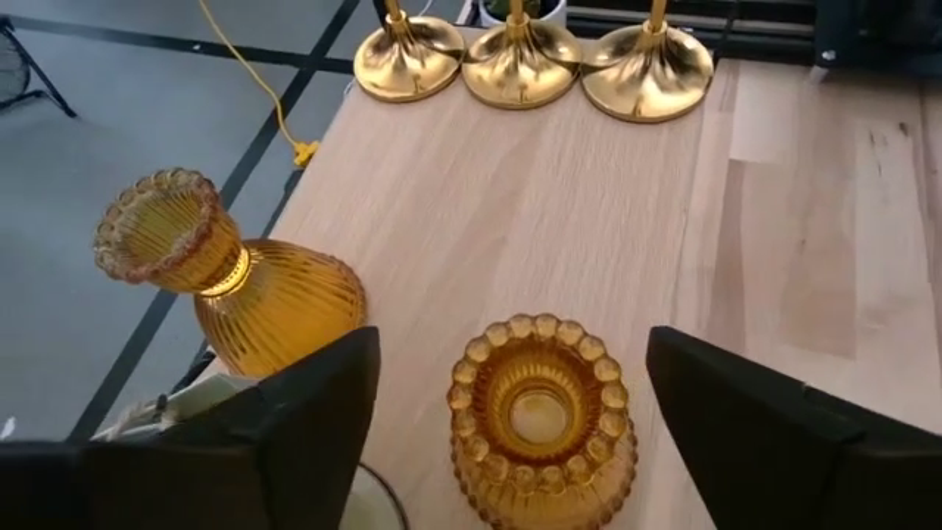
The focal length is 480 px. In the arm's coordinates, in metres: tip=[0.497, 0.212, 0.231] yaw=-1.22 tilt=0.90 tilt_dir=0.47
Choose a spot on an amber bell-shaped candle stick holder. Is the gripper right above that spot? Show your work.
Amber bell-shaped candle stick holder: pixel (280, 301)
Spot straight below the gripper: (538, 433)
Offset right in the picture ≈ -0.093 m
Offset up in the picture ≈ 0.045 m
Picture right, in the arm's axes = (cos(yaw), sin(yaw)) = (cos(-1.22), sin(-1.22)) = (0.344, -0.939)
Picture up, in the arm's axes = (-sin(yaw), cos(yaw)) = (0.939, 0.344)
Move = offset right × picture right + offset up × picture up = -0.093 × (0.344, -0.939) + 0.045 × (0.939, 0.344) = (0.010, 0.103) m
Target = tip + move = (0.497, 0.212) + (0.010, 0.103) = (0.507, 0.315) m
Length of the move = √(0.010² + 0.103²) = 0.103 m
Lined up (within 0.02 m)? 0.103 ≥ 0.02, so no
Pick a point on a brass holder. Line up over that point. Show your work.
Brass holder: pixel (649, 64)
Spot straight below the gripper: (538, 433)
Offset right in the picture ≈ 0.071 m
Offset up in the picture ≈ 0.173 m
Picture right, in the arm's axes = (cos(yaw), sin(yaw)) = (cos(-1.22), sin(-1.22)) = (0.344, -0.939)
Picture up, in the arm's axes = (-sin(yaw), cos(yaw)) = (0.939, 0.344)
Move = offset right × picture right + offset up × picture up = 0.071 × (0.344, -0.939) + 0.173 × (0.939, 0.344) = (0.187, -0.007) m
Target = tip + move = (0.497, 0.212) + (0.187, -0.007) = (0.684, 0.205) m
Length of the move = √(0.187² + (-0.007)²) = 0.187 m
Lined up already (within 0.02 m)? 0.187 ≥ 0.02, so no
